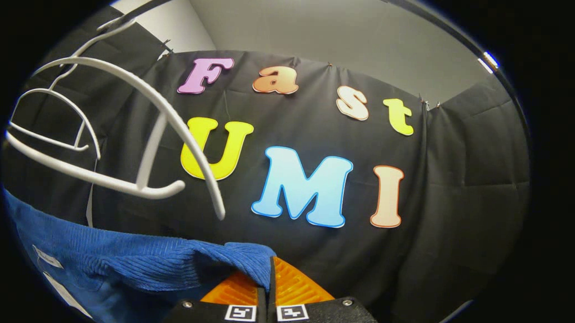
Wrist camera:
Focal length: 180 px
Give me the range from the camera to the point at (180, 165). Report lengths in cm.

66.2cm

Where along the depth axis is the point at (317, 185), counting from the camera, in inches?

26.6in

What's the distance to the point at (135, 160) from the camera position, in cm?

63.9cm

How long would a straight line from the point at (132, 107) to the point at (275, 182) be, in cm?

96.3cm

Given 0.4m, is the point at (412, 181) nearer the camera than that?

no

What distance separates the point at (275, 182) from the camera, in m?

0.668m

